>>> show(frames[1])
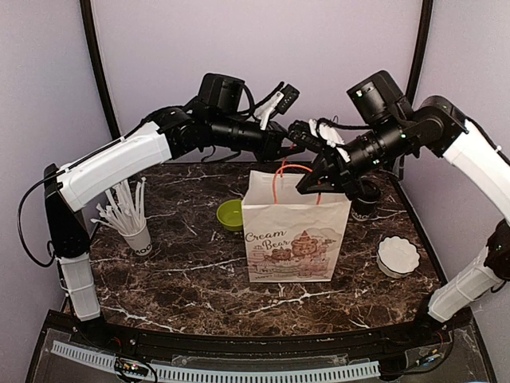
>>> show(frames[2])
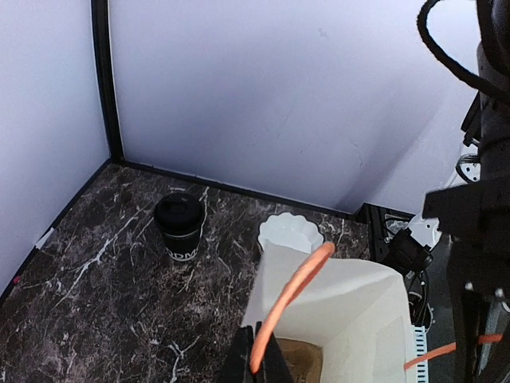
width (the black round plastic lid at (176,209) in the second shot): 8.4 cm
